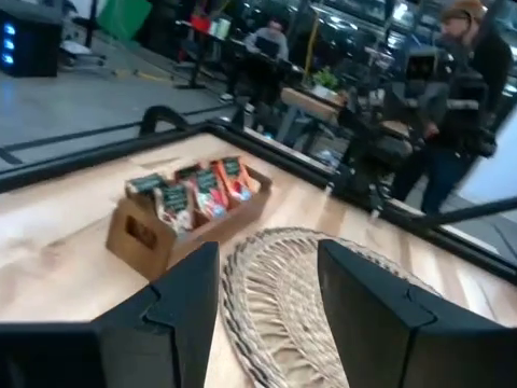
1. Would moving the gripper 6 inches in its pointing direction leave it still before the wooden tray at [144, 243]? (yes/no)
Yes
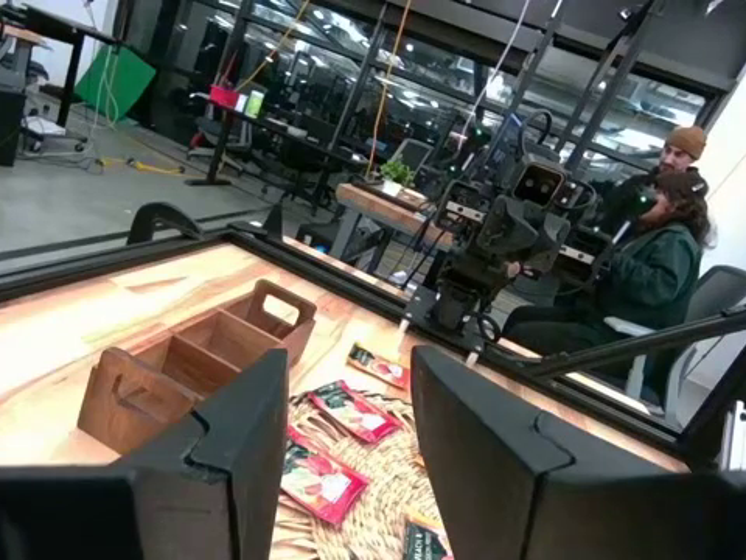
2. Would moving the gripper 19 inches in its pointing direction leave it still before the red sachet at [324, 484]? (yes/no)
No
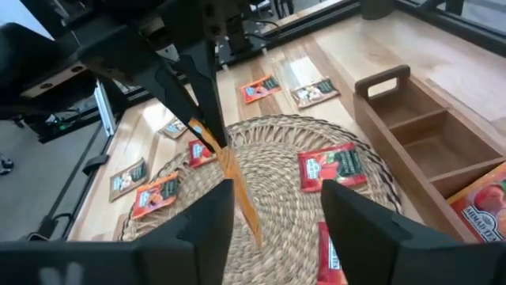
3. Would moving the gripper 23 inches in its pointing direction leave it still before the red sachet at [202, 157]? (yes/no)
No
